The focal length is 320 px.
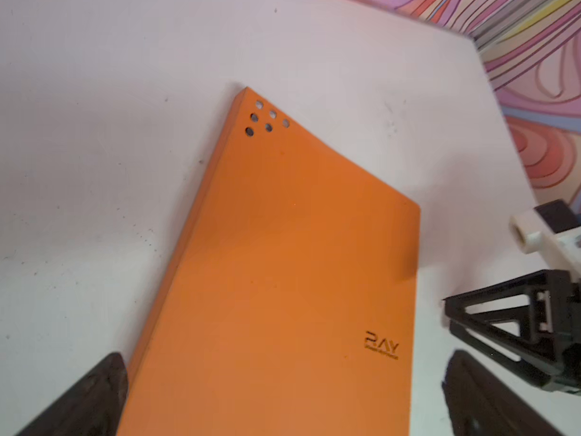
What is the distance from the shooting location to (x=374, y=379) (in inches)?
11.54

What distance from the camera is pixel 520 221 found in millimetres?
326

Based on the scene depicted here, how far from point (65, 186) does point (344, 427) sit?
0.266 metres

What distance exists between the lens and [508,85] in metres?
0.611

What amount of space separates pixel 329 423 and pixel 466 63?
0.583 m

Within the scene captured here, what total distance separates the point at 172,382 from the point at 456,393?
17.2cm

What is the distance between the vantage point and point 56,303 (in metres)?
0.191

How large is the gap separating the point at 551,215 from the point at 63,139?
1.388 feet

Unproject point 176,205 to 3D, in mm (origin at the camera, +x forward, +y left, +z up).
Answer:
(242, 87, 10)

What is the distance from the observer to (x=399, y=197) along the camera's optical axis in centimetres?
37.3

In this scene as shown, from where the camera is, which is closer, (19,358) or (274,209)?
(19,358)

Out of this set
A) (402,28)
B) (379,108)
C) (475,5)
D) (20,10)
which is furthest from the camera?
(475,5)

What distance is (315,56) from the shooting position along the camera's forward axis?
0.366 m

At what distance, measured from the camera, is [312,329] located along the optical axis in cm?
27.1

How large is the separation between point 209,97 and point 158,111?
4.8 cm

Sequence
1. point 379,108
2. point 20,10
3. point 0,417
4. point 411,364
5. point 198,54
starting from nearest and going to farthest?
point 0,417, point 20,10, point 198,54, point 411,364, point 379,108

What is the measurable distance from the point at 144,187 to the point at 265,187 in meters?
0.097

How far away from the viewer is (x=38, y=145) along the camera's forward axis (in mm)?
206

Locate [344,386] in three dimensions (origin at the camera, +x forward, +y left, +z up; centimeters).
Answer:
(27.6, -4.4, -12.9)

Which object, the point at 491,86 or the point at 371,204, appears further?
the point at 491,86

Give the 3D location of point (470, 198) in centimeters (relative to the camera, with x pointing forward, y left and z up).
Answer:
(45.1, -25.1, 2.6)

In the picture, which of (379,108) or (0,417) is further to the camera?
(379,108)

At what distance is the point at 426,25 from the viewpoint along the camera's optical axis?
1.733 ft
